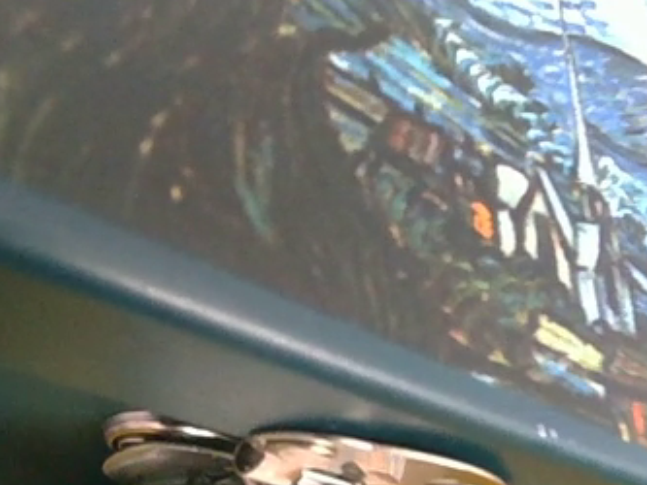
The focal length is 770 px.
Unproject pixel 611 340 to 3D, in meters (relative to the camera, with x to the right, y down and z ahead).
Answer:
(0.023, 0.008, 0.065)

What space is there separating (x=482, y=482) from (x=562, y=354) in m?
0.011

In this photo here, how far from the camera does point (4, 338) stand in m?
0.043

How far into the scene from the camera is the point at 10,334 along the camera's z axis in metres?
0.042

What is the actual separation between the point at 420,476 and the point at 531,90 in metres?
0.036

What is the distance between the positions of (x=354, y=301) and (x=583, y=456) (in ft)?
0.074

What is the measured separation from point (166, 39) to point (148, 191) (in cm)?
1.0

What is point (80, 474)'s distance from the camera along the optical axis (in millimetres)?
84

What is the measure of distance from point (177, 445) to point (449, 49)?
0.043 meters

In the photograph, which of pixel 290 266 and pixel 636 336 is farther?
pixel 636 336

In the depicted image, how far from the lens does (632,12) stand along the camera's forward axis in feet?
0.318

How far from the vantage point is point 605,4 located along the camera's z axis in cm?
9.2

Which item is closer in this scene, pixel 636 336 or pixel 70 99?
pixel 70 99

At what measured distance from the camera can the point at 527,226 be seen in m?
0.064

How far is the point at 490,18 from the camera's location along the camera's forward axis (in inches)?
2.86

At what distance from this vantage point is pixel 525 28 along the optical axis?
77mm

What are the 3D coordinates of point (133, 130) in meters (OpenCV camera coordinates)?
(-0.010, -0.006, 0.041)

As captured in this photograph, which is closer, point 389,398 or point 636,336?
point 389,398

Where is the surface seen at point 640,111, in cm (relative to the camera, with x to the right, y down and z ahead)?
(3.4, -1.4, 8.7)

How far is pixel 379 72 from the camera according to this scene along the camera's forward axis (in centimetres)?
5.8
